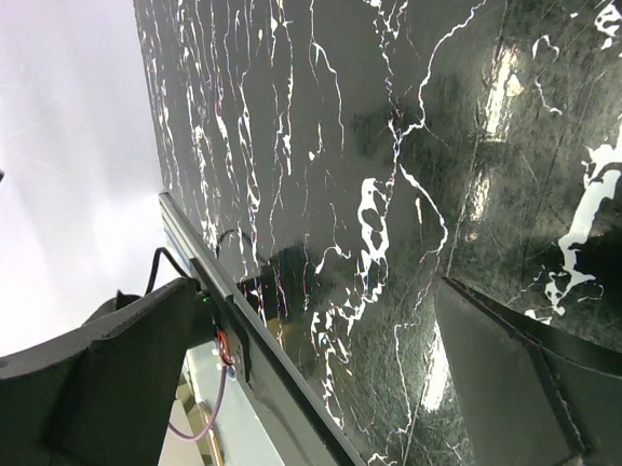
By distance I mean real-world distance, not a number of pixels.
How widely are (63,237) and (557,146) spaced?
767mm

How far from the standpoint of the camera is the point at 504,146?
0.452ft

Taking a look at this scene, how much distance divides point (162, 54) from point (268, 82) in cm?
29.4

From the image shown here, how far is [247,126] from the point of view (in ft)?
1.075

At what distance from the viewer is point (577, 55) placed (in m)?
0.112

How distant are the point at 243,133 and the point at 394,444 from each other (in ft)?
0.809

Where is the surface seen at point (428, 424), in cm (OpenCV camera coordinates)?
(6.0, 9.8, 21.3)

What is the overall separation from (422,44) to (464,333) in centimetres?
10.7

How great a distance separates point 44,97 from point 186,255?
0.303 m

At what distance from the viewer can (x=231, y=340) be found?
496 millimetres

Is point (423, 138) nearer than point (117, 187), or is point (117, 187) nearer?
point (423, 138)

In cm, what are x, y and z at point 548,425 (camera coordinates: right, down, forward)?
(4.4, 3.6, 7.7)

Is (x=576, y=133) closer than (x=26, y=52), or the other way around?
(x=576, y=133)

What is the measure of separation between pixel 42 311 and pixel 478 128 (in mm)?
825

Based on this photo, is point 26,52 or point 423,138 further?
point 26,52

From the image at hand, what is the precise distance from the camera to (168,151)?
600mm

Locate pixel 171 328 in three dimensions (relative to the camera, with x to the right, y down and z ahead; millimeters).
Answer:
(-42, 28, 126)

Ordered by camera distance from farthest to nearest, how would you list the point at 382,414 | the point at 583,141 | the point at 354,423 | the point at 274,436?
the point at 274,436 > the point at 354,423 > the point at 382,414 > the point at 583,141

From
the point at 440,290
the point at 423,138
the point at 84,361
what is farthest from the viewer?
the point at 423,138

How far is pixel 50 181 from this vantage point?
664mm

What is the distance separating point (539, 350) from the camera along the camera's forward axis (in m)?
0.082

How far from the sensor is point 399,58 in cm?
17.1

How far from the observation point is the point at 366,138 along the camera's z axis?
0.661ft
